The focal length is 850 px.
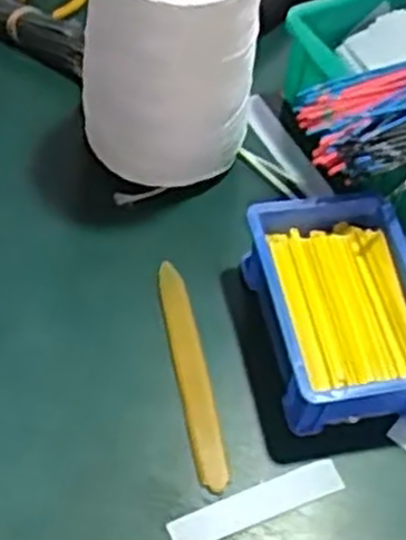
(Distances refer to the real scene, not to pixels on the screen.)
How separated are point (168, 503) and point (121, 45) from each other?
28.3 centimetres

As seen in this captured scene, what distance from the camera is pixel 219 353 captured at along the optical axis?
559mm

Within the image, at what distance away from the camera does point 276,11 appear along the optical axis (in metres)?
0.742

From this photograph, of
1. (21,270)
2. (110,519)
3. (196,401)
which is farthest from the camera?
(21,270)

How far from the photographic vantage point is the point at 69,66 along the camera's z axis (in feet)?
2.216

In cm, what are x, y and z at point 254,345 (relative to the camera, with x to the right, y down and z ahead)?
(3.5, 5.2, 56.9)

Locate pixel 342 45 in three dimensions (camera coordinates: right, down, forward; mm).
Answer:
(104, -165, 656)

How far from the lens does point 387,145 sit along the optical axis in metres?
0.544

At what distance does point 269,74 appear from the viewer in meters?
0.682

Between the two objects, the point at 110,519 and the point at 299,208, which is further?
the point at 299,208

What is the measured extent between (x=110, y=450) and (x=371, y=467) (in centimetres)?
16.1

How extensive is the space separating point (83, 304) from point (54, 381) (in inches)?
2.44

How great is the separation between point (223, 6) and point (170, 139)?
0.379ft

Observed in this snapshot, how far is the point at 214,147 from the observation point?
592mm

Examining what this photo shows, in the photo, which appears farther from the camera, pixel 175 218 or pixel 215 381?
pixel 175 218

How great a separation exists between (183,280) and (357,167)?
137 mm

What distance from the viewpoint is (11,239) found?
1.959 feet

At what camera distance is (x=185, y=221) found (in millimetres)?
607

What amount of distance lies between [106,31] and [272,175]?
163mm

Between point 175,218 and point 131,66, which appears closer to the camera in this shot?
point 131,66

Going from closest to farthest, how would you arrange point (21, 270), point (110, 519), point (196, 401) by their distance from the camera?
1. point (110, 519)
2. point (196, 401)
3. point (21, 270)

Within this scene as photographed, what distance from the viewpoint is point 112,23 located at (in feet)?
1.755

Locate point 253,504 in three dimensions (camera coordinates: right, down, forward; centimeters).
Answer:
(3.0, 13.9, 48.7)
